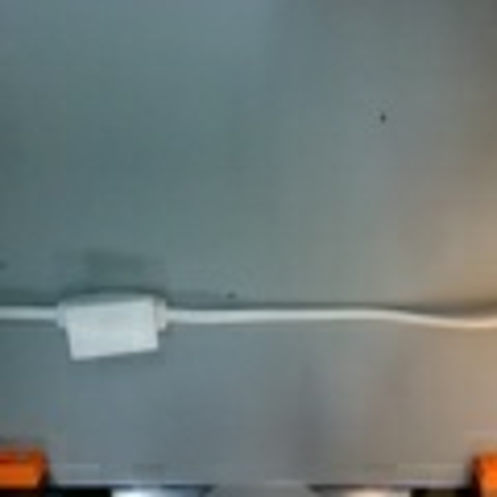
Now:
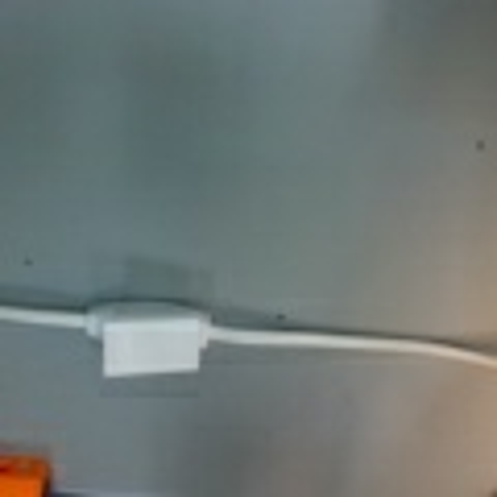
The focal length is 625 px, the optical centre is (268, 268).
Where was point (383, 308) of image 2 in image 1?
[322, 279]
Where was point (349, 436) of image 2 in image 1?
[316, 409]
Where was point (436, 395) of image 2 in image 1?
[391, 361]
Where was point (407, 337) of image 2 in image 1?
[351, 305]
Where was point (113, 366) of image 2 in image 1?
[78, 349]
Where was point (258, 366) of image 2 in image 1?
[218, 345]
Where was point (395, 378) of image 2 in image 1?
[348, 347]
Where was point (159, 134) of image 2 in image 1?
[94, 139]
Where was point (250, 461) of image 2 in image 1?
[227, 441]
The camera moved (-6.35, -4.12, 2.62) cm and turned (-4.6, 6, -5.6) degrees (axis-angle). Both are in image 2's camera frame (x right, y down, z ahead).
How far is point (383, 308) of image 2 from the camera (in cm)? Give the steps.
Match in image 1: (322, 279)
Lens distortion: small
With the camera's turn undone = (322, 279) rotated by (4.6, -6, 5.6) degrees = (258, 231)
Shift in x = 258 - 383 = -125 px
Pixels from centre = 258 - 268 = -10 px
Depth = (focal length * move right - pixels from centre * move ahead) / shift = (625 * (-6.35) - (-10) * 2.62) / (-125) = (-3968.75 - (-26.2)) / (-125) = -3942.55 / (-125) = 31.5 cm
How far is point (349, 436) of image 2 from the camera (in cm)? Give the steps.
Match in image 1: (316, 409)
Lens distortion: small
With the camera's turn undone = (316, 409) rotated by (4.6, -6, 5.6) degrees = (239, 358)
Shift in x = 239 - 349 = -110 px
Pixels from centre = 239 - 268 = -29 px
Depth = (focal length * move right - pixels from centre * move ahead) / shift = (625 * (-6.35) - (-29) * 2.62) / (-110) = (-3968.75 - (-75.98)) / (-110) = -3892.77 / (-110) = 35.4 cm
